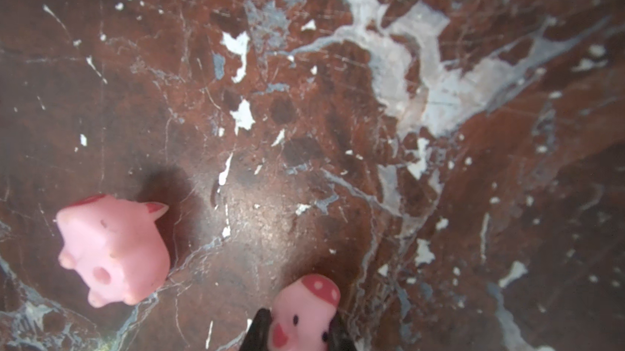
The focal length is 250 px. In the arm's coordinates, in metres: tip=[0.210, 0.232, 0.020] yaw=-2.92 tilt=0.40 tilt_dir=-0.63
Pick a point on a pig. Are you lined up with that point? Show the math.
Pig: at (301, 333)
Spot straight below the gripper: (291, 320)
Gap right in the picture ~ 0.006 m
Gap up in the picture ~ 0.005 m, ignoring height (the point only appears below the landing spot because of the viewpoint)
Picture right, in the arm's axes = (cos(yaw), sin(yaw)) = (cos(-2.92), sin(-2.92)) = (-0.976, -0.220)
Picture up, in the arm's axes = (-sin(yaw), cos(yaw)) = (0.220, -0.976)
Move = gap right * picture right + gap up * picture up = 0.006 * (-0.976, -0.220) + 0.005 * (0.220, -0.976) = (-0.005, -0.006) m
New position = tip + move = (0.210, 0.232) + (-0.005, -0.006) = (0.205, 0.226) m
Length of the move = sqrt((-0.005)**2 + (-0.006)**2) = 0.008 m
Lined up (within 0.02 m)? 0.008 < 0.02, so yes
